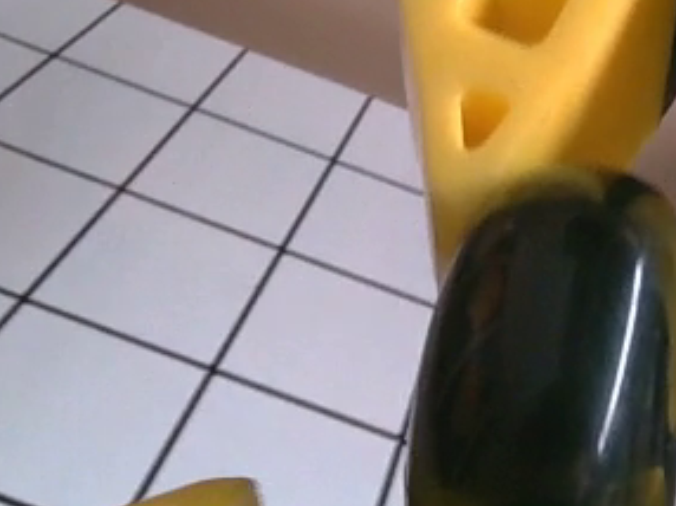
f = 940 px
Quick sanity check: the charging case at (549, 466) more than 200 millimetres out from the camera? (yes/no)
no

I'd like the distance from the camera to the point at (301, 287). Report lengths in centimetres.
53.6 centimetres

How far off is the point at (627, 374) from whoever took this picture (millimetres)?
72 millimetres

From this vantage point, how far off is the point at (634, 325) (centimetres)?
7.3 centimetres

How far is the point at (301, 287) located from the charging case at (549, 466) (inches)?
18.4 inches

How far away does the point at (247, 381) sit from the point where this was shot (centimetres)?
48.0 centimetres

